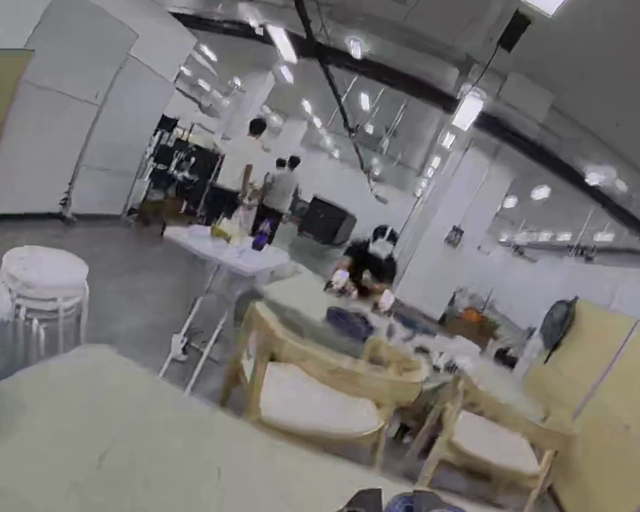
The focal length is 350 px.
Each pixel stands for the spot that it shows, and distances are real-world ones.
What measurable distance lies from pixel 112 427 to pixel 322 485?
1.507ft

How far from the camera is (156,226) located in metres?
4.648

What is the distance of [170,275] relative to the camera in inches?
126.64

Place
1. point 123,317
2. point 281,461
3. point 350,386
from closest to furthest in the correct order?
point 281,461
point 350,386
point 123,317

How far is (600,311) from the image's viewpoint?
2335 millimetres

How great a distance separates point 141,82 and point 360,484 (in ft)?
13.693

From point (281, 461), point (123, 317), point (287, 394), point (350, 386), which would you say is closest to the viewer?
point (281, 461)

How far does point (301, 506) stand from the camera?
0.569 m

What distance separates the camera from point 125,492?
1.494 feet

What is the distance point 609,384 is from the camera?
5.744 ft

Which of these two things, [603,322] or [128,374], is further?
[603,322]

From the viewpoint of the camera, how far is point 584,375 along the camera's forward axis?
2090 mm

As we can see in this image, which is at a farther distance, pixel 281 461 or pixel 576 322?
pixel 576 322

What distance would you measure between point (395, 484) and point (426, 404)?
1036 millimetres

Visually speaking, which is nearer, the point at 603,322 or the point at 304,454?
the point at 304,454

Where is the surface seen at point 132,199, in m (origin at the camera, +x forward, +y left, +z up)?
(4.104, 2.318, 0.779)

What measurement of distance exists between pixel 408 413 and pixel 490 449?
0.599 meters

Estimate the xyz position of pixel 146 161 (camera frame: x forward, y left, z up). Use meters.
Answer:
(4.072, 2.131, 1.225)

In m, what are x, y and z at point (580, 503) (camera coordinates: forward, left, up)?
(1.340, -1.523, -1.443)

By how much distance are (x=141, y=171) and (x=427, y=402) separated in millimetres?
4066

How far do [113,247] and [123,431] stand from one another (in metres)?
3.215

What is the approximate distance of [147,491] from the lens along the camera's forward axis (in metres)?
0.480

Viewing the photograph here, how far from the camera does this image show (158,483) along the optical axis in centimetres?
50.8
